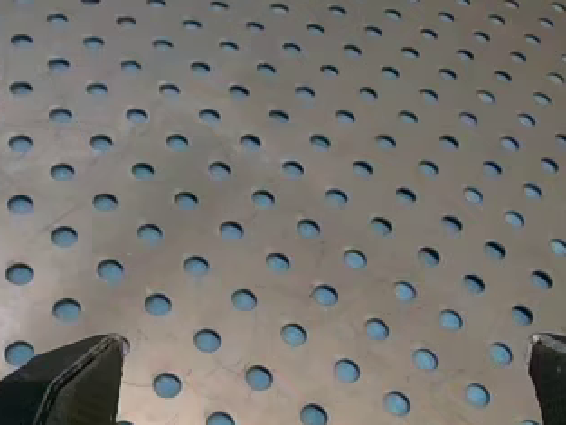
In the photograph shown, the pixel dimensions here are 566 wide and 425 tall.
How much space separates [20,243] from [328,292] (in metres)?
0.08

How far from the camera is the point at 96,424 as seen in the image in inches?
3.45

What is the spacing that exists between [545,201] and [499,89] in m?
0.05

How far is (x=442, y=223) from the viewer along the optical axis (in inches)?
8.45

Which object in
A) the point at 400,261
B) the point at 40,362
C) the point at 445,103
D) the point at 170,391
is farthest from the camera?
the point at 445,103

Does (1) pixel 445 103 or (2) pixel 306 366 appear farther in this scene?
(1) pixel 445 103

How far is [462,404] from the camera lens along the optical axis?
0.577 feet

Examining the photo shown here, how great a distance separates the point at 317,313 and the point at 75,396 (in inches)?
4.29

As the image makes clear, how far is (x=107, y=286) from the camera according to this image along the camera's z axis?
0.17m

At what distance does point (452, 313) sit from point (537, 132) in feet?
0.29

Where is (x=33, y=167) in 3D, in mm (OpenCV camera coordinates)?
(-67, -12, 190)

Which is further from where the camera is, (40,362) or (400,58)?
(400,58)

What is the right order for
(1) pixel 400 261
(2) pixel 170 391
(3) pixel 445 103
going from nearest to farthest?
(2) pixel 170 391 < (1) pixel 400 261 < (3) pixel 445 103

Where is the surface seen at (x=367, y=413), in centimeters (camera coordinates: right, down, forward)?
(2.0, 4.8, 16.9)

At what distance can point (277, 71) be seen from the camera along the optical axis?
238 millimetres

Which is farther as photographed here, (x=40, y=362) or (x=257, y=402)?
(x=257, y=402)

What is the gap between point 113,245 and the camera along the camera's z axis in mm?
181

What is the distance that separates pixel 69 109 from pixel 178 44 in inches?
1.83

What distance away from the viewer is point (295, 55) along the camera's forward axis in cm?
24.5

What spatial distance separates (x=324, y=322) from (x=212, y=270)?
32 millimetres

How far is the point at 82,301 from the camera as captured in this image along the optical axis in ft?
0.56

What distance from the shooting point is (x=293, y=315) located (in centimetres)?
18.1

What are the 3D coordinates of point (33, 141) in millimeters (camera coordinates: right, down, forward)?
(-69, -19, 196)
